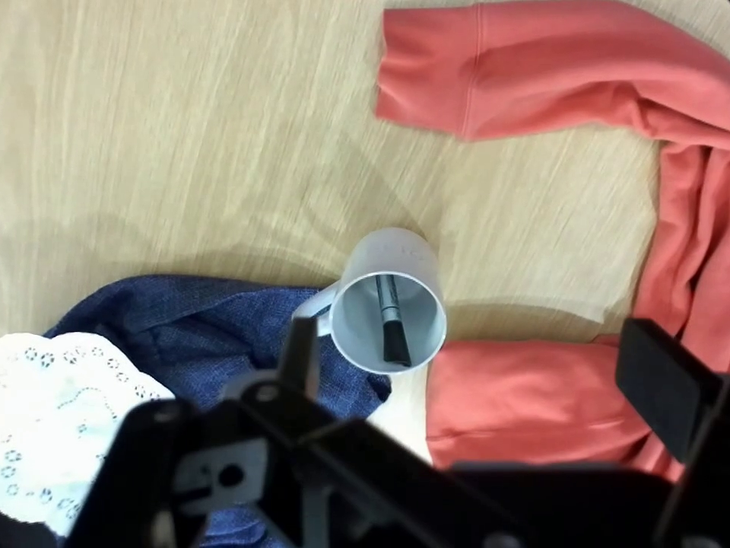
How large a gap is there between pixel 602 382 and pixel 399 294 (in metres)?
0.20

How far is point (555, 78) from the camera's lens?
16.90 inches

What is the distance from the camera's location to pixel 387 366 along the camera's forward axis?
454 millimetres

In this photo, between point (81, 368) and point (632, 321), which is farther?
point (81, 368)

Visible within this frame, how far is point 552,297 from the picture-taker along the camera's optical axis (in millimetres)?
543

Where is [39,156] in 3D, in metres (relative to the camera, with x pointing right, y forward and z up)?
(-0.298, 0.511, 0.108)

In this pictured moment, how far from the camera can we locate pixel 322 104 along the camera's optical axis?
482 millimetres

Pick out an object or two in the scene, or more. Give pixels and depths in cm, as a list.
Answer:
- marker [392, 323]: 46.9 cm

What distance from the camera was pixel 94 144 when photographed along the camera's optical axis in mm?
505

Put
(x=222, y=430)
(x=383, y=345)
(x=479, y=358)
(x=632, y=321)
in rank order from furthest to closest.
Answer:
(x=479, y=358), (x=383, y=345), (x=632, y=321), (x=222, y=430)

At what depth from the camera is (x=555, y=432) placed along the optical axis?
53.1cm

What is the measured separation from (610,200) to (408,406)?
0.29 m

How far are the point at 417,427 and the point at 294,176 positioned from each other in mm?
302

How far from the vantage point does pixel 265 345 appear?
0.56m

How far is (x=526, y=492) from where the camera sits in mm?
90

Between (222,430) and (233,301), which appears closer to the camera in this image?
(222,430)

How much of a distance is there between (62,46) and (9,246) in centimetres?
20.5

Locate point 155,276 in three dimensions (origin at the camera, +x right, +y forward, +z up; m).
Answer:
(-0.203, 0.541, -0.003)
